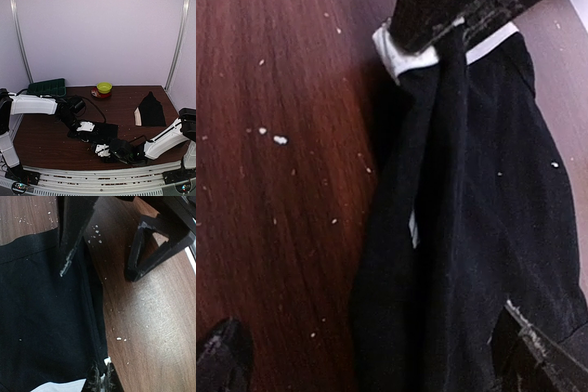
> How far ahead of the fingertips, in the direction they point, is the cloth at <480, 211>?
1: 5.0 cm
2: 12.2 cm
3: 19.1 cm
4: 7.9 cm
4
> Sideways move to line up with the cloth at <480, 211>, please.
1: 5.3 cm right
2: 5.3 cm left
1
